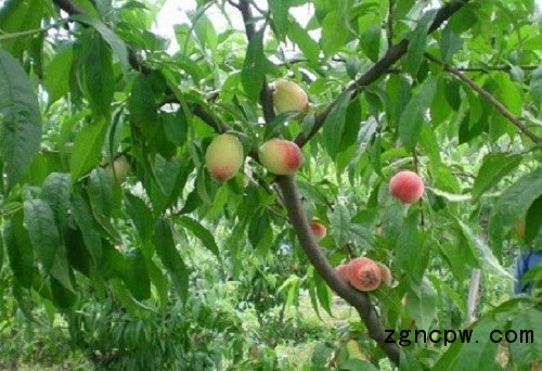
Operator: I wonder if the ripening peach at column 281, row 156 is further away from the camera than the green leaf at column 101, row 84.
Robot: yes
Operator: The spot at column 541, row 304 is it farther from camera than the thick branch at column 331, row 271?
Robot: no
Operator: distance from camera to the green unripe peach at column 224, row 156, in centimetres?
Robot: 140.5 cm
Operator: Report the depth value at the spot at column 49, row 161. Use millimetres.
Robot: 1489 mm
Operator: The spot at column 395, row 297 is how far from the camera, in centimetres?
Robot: 163.6 cm
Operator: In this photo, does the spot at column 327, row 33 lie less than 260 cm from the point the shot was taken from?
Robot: yes
